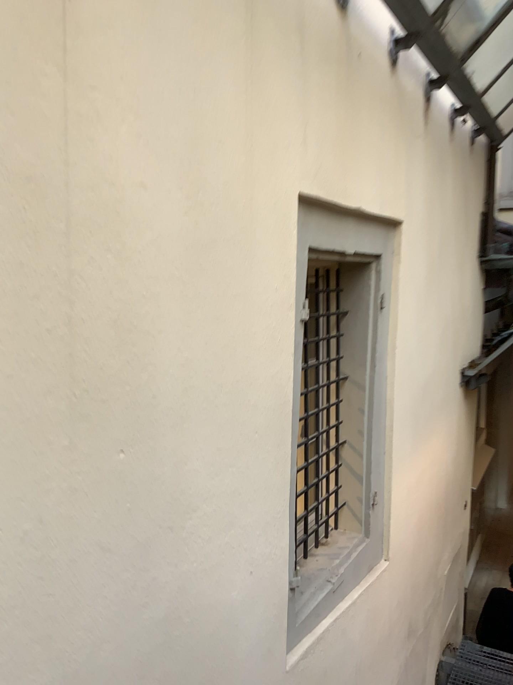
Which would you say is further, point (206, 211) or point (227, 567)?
point (227, 567)

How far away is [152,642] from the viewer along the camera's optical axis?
1.29 metres

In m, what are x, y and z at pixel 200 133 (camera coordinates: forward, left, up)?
(1.31, 0.13, 0.48)

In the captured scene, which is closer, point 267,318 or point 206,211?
point 206,211

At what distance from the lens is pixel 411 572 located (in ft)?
11.4

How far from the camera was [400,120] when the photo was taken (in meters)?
2.64

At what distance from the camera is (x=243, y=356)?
5.12ft

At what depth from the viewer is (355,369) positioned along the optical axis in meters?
2.80

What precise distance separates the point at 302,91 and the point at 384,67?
84 cm

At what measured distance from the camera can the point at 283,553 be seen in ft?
6.14

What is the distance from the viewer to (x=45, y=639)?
1.02m

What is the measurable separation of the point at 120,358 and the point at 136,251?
218 millimetres

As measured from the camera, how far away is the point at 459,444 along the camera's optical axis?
4355mm

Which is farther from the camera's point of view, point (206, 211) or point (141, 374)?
point (206, 211)

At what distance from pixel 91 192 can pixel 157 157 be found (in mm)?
210

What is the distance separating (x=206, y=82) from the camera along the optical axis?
1.32 metres

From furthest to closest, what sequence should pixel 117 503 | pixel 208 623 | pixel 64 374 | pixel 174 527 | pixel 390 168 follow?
pixel 390 168 > pixel 208 623 > pixel 174 527 > pixel 117 503 > pixel 64 374

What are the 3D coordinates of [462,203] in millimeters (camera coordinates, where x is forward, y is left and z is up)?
(4023, -1446, 967)

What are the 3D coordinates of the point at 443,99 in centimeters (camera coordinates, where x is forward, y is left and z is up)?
(308, -101, 131)

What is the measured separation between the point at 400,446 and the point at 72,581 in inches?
89.9

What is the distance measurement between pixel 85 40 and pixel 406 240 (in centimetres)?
213

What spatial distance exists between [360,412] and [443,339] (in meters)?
1.16

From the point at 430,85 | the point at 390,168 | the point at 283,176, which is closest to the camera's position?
the point at 283,176
